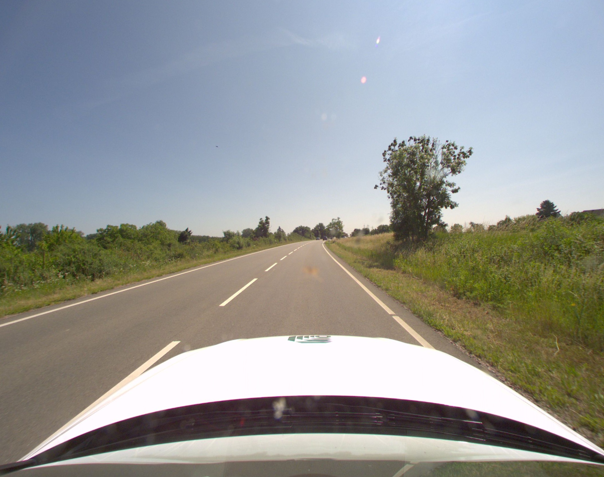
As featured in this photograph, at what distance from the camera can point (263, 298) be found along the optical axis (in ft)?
21.5

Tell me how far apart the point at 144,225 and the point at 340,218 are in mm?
45281

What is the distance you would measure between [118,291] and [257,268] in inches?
240

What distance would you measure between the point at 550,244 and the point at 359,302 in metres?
6.49

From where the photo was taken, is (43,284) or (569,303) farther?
(43,284)

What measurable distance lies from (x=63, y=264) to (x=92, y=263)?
903mm

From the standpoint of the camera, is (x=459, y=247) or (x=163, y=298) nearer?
(x=163, y=298)

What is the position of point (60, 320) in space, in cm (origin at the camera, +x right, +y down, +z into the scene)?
(-446, 149, 496)

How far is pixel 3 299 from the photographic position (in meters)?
6.92

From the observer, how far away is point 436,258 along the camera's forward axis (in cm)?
1034

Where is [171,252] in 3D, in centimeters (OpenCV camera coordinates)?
(-911, 99, 1862)

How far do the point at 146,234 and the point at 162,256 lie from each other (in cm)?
4890

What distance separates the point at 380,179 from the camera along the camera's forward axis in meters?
21.2

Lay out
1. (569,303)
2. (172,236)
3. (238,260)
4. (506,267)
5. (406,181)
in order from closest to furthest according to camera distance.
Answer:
1. (569,303)
2. (506,267)
3. (406,181)
4. (238,260)
5. (172,236)

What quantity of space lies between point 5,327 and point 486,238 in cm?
1389

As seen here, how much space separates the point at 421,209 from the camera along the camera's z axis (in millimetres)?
16686

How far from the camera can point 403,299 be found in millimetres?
6160

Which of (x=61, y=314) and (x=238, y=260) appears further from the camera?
(x=238, y=260)

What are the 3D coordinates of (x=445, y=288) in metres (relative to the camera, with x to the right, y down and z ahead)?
(4.18, 1.45, 7.63)

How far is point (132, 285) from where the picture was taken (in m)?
8.49

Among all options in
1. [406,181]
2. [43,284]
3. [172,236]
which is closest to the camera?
[43,284]

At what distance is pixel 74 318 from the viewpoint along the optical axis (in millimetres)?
5048

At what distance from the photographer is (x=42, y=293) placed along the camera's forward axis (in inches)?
314
